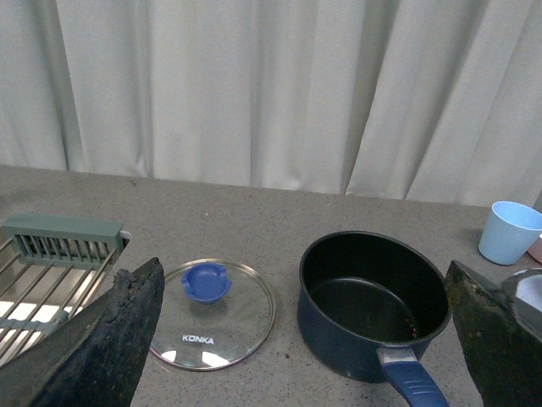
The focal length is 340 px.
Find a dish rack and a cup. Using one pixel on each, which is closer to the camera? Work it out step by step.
Dish rack: at (57, 259), depth ≈ 60.0 cm
Cup: at (512, 228), depth ≈ 50.9 cm
Compare the depths: 50.9 < 60.0
Answer: cup
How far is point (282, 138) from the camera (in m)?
0.654
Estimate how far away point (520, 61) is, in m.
0.552
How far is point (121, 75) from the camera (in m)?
0.603
